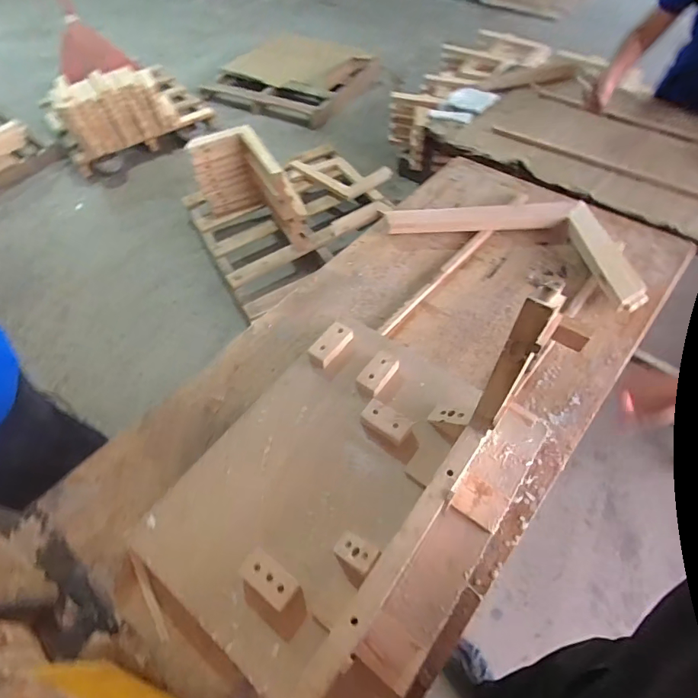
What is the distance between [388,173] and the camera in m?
2.416

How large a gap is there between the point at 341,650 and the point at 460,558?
19.4cm

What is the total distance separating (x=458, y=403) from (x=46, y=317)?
214.5 centimetres

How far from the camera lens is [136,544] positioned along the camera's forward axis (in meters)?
0.604

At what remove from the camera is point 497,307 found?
874mm

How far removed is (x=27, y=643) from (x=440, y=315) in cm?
82.2

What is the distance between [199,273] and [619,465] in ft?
6.862

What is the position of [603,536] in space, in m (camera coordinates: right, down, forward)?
(0.839, 0.619, 1.393)

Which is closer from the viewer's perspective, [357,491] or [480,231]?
[357,491]

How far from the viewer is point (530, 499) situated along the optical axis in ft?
2.133

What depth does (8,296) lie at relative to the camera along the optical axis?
2133 mm

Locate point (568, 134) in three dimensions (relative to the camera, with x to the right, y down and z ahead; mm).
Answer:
(707, -692, 1365)

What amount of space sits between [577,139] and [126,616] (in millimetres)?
1627

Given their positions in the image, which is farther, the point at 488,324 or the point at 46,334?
the point at 46,334

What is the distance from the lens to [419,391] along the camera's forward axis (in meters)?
0.725

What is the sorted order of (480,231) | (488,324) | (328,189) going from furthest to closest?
(328,189) > (480,231) > (488,324)

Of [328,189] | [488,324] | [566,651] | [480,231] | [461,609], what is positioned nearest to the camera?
[461,609]

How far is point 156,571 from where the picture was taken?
0.575 metres

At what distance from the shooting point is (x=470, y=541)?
582 millimetres

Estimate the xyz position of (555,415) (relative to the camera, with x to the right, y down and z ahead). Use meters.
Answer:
(0.356, 0.115, 0.727)

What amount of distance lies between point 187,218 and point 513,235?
2153 mm

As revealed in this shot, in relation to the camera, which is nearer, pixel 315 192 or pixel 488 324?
pixel 488 324

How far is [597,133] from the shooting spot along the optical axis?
1.343 m
